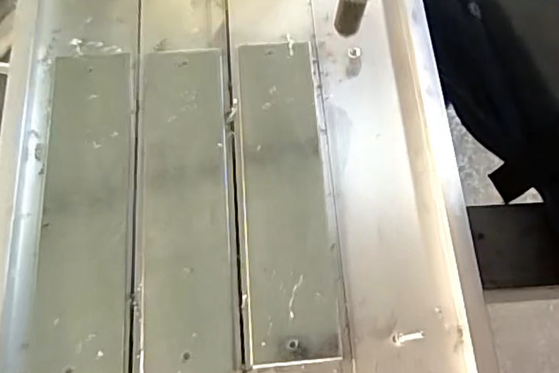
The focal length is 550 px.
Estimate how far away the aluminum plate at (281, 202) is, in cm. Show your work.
Endpoints: (277, 42), (296, 361)
Physical size ~ 23.1 cm
Size in pixels = sqrt((296 - 277)**2 + (361 - 42)**2) = 320 px
Distance = focal length * physical size / size in pixels = 550 * 23.1 / 320 = 39.7 cm
